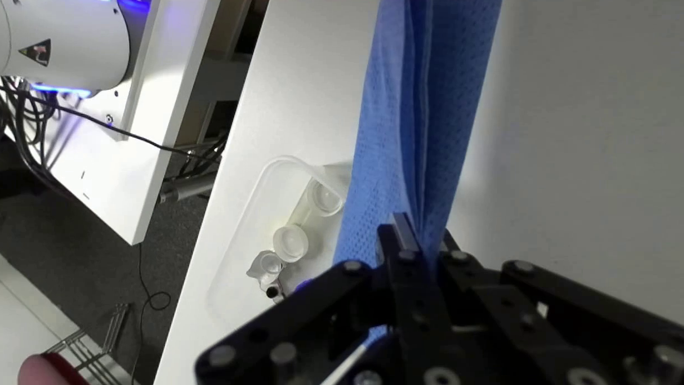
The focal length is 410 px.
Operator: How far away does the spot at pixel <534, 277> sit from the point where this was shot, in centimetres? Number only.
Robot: 11.8
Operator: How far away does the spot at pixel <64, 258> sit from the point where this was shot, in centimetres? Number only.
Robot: 215.0
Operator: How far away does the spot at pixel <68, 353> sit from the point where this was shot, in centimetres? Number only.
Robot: 196.1
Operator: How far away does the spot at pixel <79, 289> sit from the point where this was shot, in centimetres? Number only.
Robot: 215.3
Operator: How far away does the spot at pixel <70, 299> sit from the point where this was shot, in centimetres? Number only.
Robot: 220.8
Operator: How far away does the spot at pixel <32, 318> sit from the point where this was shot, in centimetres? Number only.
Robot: 212.8
